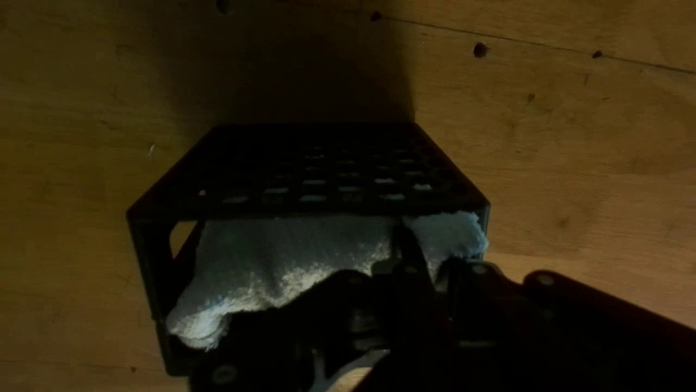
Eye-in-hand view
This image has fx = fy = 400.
(1) At which pixel can you see the white towel, and how far away, in meters?
Solution: (288,245), 0.16m
(2) Would you say the point at (125,345) sits under 0.51m away from the camera?
Solution: Yep.
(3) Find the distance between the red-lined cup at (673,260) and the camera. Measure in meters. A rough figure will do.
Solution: No red-lined cup in this image.
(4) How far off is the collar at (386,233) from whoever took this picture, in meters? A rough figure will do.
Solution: No collar in this image.
(5) what is distance of the point at (524,245) to the camera
Measure in meters. A rough figure will do.
Solution: 0.32m.
